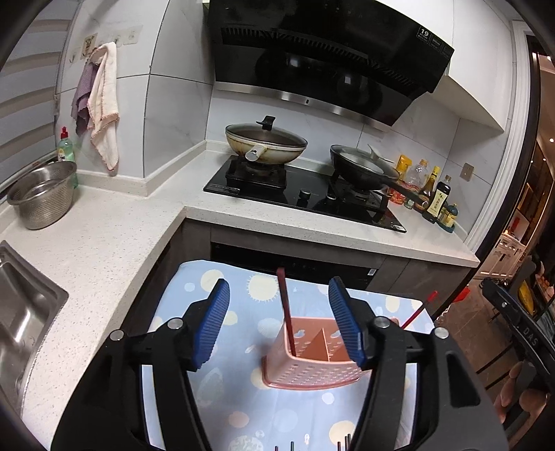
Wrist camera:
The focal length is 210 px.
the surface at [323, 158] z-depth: 42.1 inches
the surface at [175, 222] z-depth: 20.0 inches
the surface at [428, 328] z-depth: 16.8 inches
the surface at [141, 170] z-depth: 20.1 inches
